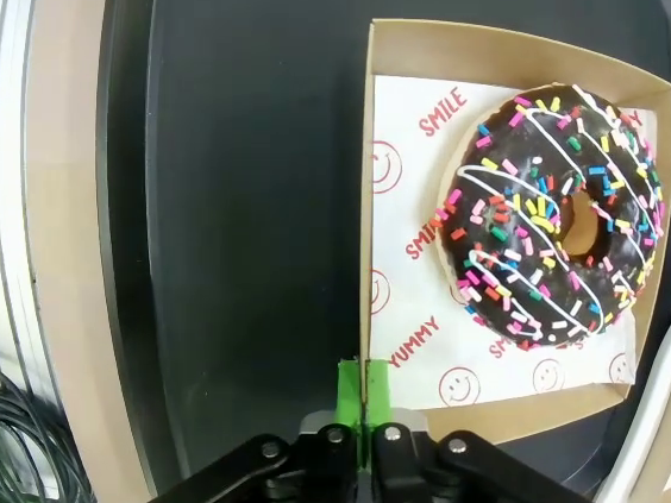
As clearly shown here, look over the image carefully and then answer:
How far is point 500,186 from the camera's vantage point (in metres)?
0.12

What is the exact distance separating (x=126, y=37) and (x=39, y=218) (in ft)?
0.24

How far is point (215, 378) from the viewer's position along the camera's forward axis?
0.15 metres

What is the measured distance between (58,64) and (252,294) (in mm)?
111

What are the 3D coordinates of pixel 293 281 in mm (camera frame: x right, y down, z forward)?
(-14, 10, 145)

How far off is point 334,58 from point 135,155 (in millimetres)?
72

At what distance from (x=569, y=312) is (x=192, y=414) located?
5.74 inches

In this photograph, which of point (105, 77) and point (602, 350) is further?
point (602, 350)

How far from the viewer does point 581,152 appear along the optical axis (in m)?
0.12

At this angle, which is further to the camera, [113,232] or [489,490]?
[113,232]

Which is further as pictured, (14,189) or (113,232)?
(14,189)

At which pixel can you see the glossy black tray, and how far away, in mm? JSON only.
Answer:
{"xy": [240, 197], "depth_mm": 138}

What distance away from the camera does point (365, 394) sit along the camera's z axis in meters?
0.12

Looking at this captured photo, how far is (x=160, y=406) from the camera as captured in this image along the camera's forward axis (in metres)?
0.15

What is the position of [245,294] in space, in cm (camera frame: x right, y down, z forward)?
(-3.1, 1.5, 14.6)

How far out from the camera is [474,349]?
159 mm

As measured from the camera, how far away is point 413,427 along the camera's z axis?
104 millimetres

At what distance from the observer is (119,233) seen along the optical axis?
0.13m
